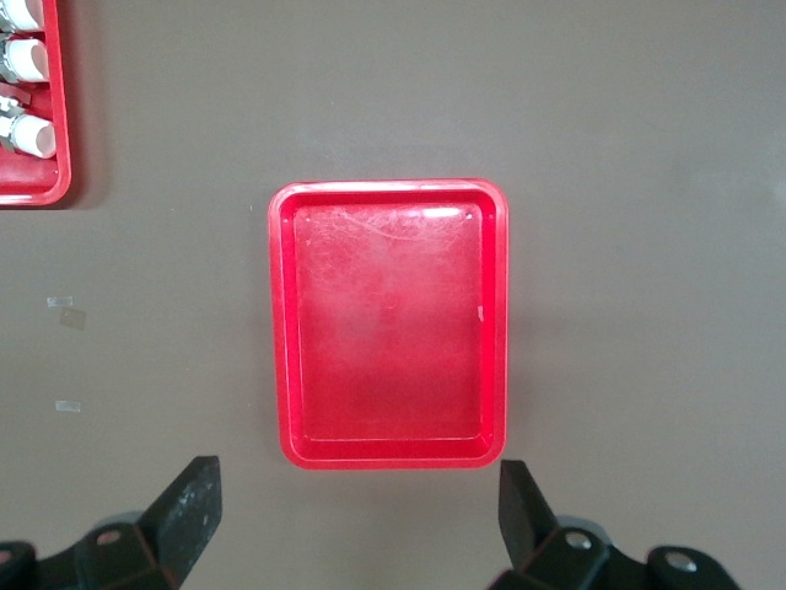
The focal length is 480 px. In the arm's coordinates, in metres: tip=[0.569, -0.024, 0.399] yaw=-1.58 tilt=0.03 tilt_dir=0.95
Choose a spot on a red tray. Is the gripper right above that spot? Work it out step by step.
Red tray: pixel (391, 332)
Going straight down, the gripper lands at: (393, 314)
Error right in the image ~ -0.003 m
Error up in the image ~ -0.022 m
Image right, in the arm's axes = (cos(yaw), sin(yaw)) = (cos(-1.58), sin(-1.58)) = (-0.009, -1.000)
Image up, in the arm's axes = (-sin(yaw), cos(yaw)) = (1.000, -0.009)
Move = error right * image right + error up * image up = -0.003 * (-0.009, -1.000) + (-0.022) * (1.000, -0.009) = (-0.022, 0.003) m
Goal = tip + move = (0.569, -0.024) + (-0.022, 0.003) = (0.547, -0.021) m
Length of the move = sqrt((-0.022)**2 + 0.003**2) = 0.022 m
Lined up (within 0.02 m)? 0.022 >= 0.02, so no
